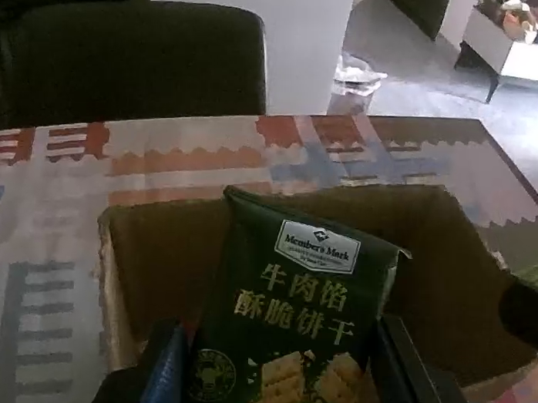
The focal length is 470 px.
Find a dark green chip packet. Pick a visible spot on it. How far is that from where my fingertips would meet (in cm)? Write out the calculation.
Where the fingertips would meet: at (277, 333), depth ~ 13.1 cm
Dark green chip packet: at (298, 292), depth ~ 11.6 cm
Forward = object depth - fingertip depth = 11.6 - 13.1 = -1.5 cm
Right of the fingertips ~ 0.5 cm
Down from the fingertips ~ -1.4 cm
Straight-line distance = sqrt(forward**2 + right**2 + down**2) = sqrt((-1.5)**2 + 0.5**2 + (-1.4)**2) = 2.1 cm
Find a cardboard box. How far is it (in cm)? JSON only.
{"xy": [157, 250], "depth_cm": 29.9}
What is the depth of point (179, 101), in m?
0.629
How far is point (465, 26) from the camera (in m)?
2.346
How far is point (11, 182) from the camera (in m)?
0.476
